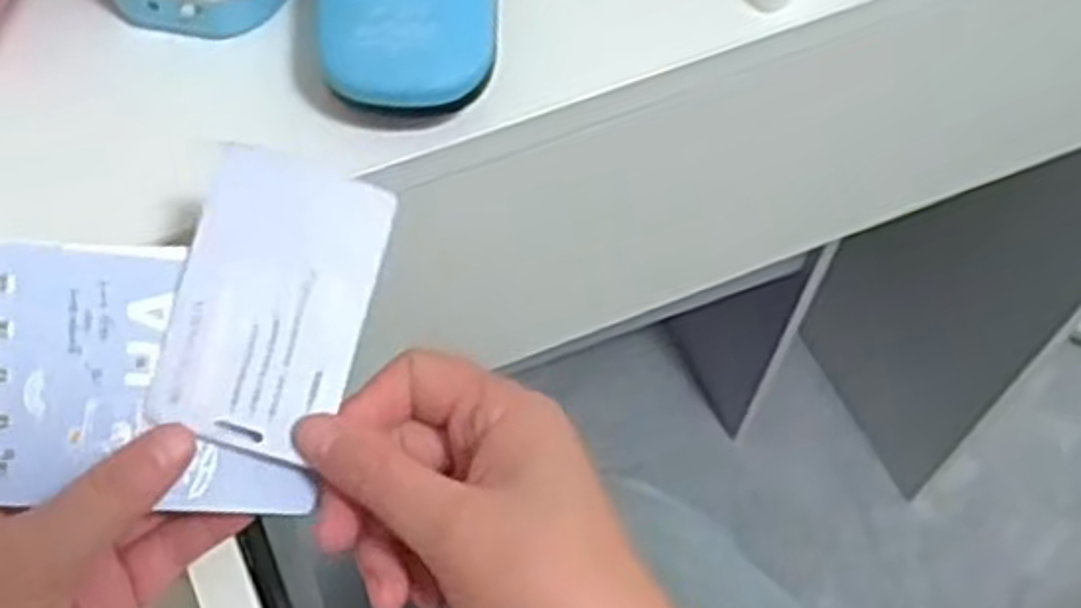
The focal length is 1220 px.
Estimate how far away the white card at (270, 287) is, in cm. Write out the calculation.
Opposite edges: (312, 164), (231, 447)
Real size ≈ 8.6 cm
Size in the image = √((312 - 231)² + (447 - 164)²) = 294 px
Distance = focal length × real size / size in the image = 1220 × 8.6 / 294 = 35.7 cm
